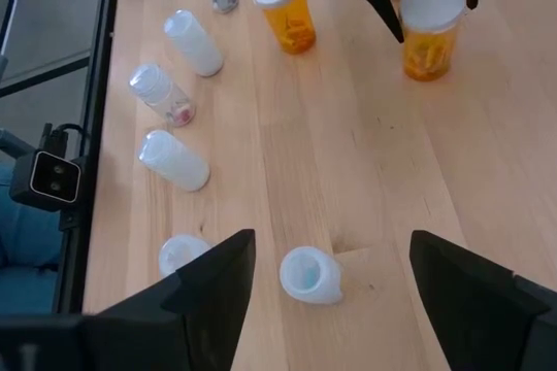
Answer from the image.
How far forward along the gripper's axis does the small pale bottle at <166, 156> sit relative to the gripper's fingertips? 160 mm
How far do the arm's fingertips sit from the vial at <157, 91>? 263 mm
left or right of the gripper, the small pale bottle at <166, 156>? left
